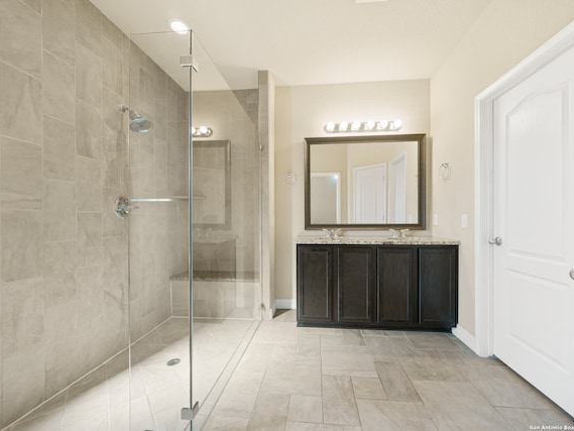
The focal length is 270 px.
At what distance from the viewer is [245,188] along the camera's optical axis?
235 centimetres

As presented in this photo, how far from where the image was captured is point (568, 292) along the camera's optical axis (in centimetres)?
139

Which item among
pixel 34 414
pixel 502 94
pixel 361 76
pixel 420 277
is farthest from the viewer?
pixel 361 76

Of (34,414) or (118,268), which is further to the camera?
(118,268)

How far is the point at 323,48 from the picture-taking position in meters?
2.47

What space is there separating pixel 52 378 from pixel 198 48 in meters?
2.11

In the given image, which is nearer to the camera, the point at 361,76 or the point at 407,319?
the point at 407,319

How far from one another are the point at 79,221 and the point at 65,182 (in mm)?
272

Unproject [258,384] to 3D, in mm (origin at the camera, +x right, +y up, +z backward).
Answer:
(-181, -1101, -1742)

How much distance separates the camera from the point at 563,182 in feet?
4.62

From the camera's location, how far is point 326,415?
4.78 ft

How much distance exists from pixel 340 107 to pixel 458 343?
107 inches

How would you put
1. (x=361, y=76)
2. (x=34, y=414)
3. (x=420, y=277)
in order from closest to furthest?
(x=34, y=414) → (x=420, y=277) → (x=361, y=76)

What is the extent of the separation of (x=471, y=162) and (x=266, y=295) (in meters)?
2.27

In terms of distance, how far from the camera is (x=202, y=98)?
1471 millimetres

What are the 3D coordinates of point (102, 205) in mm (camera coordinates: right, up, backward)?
(-1371, 75, -2017)

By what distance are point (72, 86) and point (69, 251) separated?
3.57ft

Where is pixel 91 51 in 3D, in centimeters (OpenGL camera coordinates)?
(-140, 117, -194)

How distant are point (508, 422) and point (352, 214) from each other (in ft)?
6.89

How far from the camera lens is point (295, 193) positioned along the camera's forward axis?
3213mm

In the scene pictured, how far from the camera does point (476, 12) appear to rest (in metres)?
2.01

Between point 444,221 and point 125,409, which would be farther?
point 444,221

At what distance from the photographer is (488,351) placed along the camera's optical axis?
2029mm
